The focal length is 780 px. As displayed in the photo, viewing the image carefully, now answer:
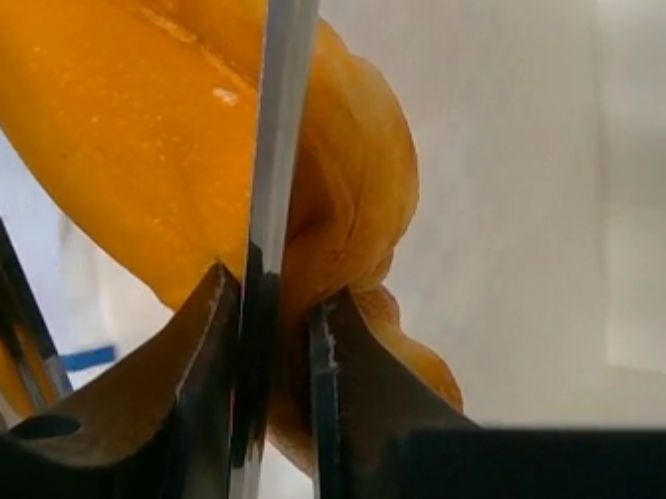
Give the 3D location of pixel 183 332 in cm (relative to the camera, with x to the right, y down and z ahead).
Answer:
(-2.0, 1.1, 10.6)

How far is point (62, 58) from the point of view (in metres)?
0.117

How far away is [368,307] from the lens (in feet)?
0.417

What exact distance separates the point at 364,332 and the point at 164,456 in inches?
1.71

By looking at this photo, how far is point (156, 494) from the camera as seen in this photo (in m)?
0.065

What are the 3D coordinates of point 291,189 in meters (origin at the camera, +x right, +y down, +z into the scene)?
(-0.006, -0.009, 0.118)

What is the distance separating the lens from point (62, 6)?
0.115 m

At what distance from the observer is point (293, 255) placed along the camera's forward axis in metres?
0.122

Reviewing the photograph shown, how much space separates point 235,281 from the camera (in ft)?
0.436

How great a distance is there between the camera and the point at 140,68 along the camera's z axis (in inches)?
4.68

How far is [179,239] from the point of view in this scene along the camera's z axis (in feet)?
0.435

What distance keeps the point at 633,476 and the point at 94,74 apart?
10.5 centimetres

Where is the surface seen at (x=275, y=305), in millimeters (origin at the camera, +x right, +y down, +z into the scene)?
(-9, 9, 122)

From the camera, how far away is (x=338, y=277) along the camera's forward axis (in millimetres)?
127

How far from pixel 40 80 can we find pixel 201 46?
1.02 inches

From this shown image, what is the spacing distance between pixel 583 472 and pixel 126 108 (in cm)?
10.4
